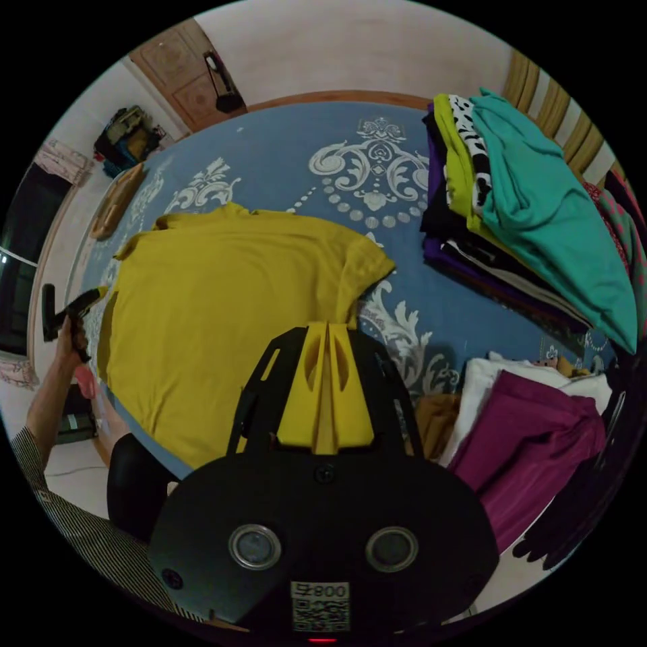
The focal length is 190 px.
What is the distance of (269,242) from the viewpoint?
0.29 m

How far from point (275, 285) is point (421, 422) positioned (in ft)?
0.97

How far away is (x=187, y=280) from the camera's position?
0.33 metres

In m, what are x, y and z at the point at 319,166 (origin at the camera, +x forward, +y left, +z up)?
(0.319, 0.013, 0.357)

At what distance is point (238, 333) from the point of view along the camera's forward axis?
0.941ft

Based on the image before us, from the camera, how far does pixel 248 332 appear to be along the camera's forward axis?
0.930 ft

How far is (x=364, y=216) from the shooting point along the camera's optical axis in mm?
290

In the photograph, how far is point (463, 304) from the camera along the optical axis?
0.811 ft

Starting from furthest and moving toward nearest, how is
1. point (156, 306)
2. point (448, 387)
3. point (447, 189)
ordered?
point (156, 306) → point (448, 387) → point (447, 189)

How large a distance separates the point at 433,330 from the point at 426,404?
10.6 cm

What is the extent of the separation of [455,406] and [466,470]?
0.10 meters

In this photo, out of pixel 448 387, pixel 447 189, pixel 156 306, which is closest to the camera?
pixel 447 189

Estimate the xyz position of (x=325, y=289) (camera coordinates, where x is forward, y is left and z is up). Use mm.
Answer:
(272, 0, 61)

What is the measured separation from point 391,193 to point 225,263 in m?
0.34

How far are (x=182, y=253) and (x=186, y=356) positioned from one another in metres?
0.24

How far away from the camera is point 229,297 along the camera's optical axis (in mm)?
298

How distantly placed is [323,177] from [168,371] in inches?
20.25

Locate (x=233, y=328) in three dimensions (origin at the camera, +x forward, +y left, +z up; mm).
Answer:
(290, 151, 5)

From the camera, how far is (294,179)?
1.062 feet

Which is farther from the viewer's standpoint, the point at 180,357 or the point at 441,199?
the point at 180,357

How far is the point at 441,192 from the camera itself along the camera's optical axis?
0.19 m

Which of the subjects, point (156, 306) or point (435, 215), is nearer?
point (435, 215)
